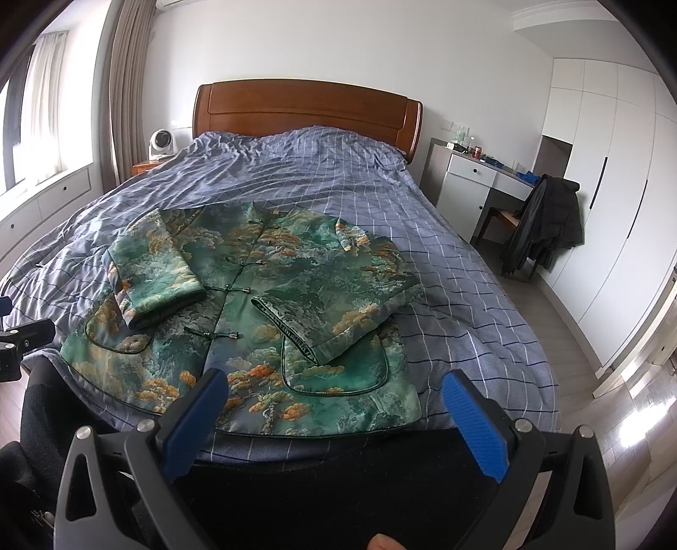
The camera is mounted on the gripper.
Question: camera to the spot at pixel <326, 194> distance pls
Roughly is fine. Say it as you would aloud.
Answer: Ninety-nine centimetres

Question: I need to know which of the spot at pixel <243, 97> and the spot at pixel <272, 424> is farther from the camera.
Answer: The spot at pixel <243, 97>

Question: How far does the camera sit from the spot at pixel <246, 197>? Roughly is fine. Say it as you would aloud.
Answer: Eighty-seven centimetres

